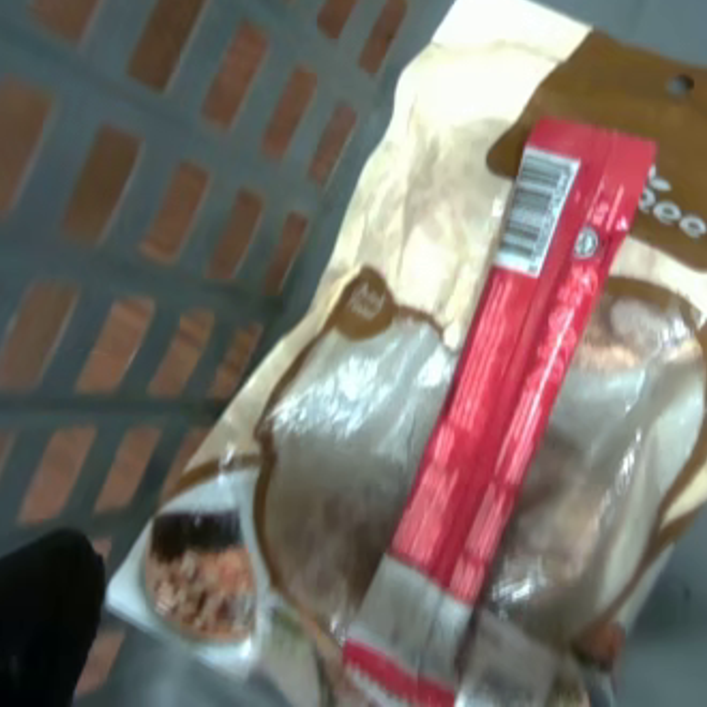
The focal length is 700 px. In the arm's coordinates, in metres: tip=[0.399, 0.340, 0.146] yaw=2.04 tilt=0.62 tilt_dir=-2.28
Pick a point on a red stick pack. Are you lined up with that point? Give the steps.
Red stick pack: at (508, 408)
Where the gripper would land, going straight down: (545, 491)
Offset right in the image ≈ -0.009 m
Offset up in the image ≈ 0.022 m
Image right, in the arm's axes = (cos(yaw), sin(yaw)) = (cos(2.04), sin(2.04)) = (-0.452, 0.892)
Image up, in the arm's axes = (-sin(yaw), cos(yaw)) = (-0.892, -0.452)
Move = offset right × image right + offset up × image up = -0.009 × (-0.452, 0.892) + 0.022 × (-0.892, -0.452) = (-0.016, -0.018) m
Goal = tip + move = (0.399, 0.340) + (-0.016, -0.018) = (0.383, 0.322) m
Distance to move = √((-0.016)² + (-0.018)²) = 0.024 m
Lined up (within 0.02 m)? 0.024 ≥ 0.02, so no
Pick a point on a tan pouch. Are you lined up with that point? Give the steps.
Tan pouch: at (350, 429)
Where the gripper would land, going straight down: (545, 491)
Offset right in the image ≈ -0.060 m
Offset up in the image ≈ 0.015 m
Image right, in the arm's axes = (cos(yaw), sin(yaw)) = (cos(2.04), sin(2.04)) = (-0.452, 0.892)
Image up, in the arm's axes = (-sin(yaw), cos(yaw)) = (-0.892, -0.452)
Move = offset right × image right + offset up × image up = -0.060 × (-0.452, 0.892) + 0.015 × (-0.892, -0.452) = (0.014, -0.060) m
Goal = tip + move = (0.399, 0.340) + (0.014, -0.060) = (0.413, 0.280) m
Distance to move = √(0.014² + (-0.060)²) = 0.062 m
Lined up (within 0.02 m)? 0.062 ≥ 0.02, so no
